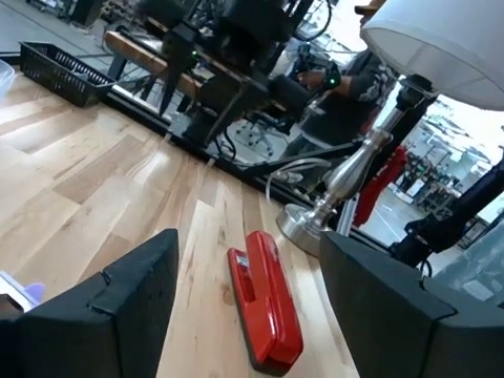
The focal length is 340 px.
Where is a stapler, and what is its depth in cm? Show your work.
Pixel: (267, 313)
Edges: (239, 311), (291, 298)
Apparent size = sqrt((291 - 239)**2 + (311 - 298)**2) = 54 px
Actual size ~ 6.0 cm
Distance = focal length * actual size / apparent size = 340 * 6.0 / 54 = 37.8 cm
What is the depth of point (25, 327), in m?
0.036
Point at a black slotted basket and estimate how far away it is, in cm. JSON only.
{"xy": [50, 66], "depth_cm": 60.1}
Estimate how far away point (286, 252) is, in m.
0.599
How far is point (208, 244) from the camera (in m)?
0.479
